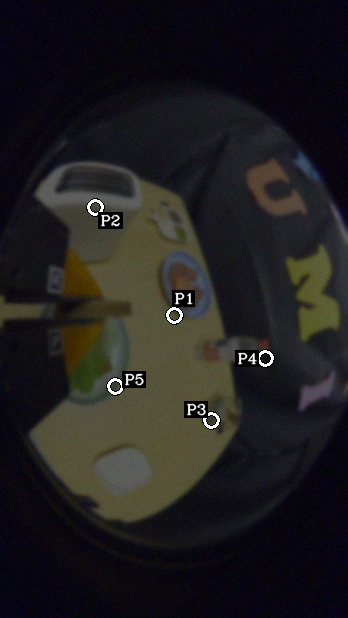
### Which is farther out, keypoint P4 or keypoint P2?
Keypoint P4.

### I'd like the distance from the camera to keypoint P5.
About 22.9 centimeters.

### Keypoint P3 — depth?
About 37.6 centimeters.

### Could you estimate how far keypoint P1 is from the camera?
About 41.5 centimeters.

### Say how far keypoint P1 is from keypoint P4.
About 53.6 centimeters.

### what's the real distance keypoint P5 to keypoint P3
About 35.2 centimeters.

